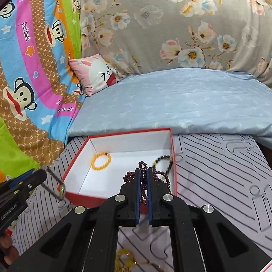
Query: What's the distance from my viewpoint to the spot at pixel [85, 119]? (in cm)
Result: 53.6
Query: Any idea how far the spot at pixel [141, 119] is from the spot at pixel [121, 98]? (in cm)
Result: 27.9
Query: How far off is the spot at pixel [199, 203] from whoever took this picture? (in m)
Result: 0.192
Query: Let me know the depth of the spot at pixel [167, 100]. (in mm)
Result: 514
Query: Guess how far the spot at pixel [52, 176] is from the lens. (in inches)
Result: 13.2
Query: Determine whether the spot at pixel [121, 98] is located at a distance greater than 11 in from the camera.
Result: yes
